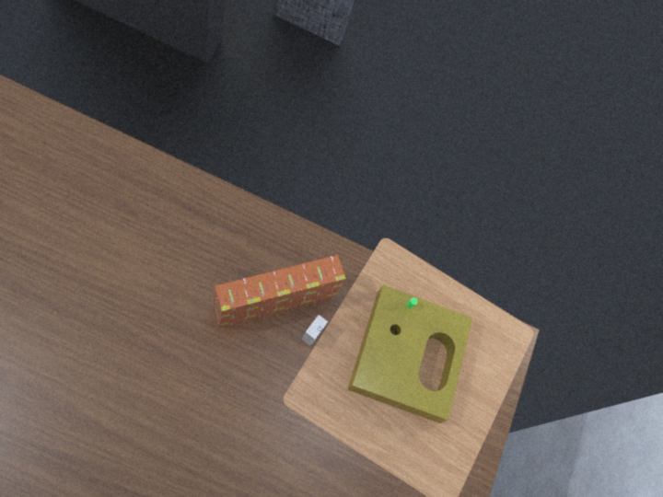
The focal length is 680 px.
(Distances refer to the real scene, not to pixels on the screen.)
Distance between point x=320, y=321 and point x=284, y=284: 100 millimetres
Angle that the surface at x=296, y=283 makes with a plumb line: 90 degrees
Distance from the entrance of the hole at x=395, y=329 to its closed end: 37 millimetres
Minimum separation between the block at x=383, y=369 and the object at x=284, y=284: 73 millimetres
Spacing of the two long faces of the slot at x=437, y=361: 53 millimetres
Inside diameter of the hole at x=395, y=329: 20 millimetres
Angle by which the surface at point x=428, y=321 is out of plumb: 90 degrees
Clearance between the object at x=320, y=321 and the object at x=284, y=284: 36 millimetres
